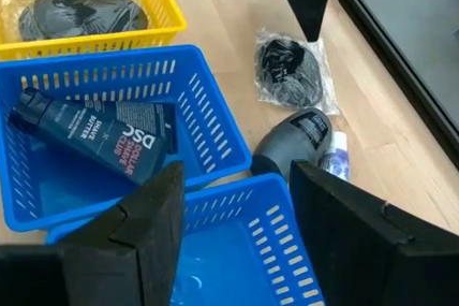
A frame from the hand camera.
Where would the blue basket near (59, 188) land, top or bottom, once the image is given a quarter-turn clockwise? top
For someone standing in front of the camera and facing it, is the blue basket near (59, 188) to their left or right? right
